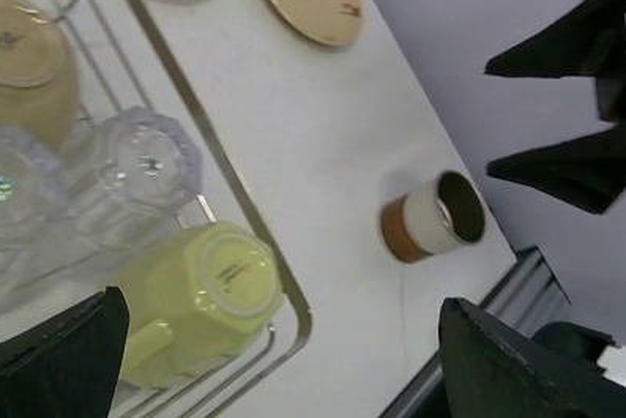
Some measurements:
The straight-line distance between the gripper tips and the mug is 0.17 metres.
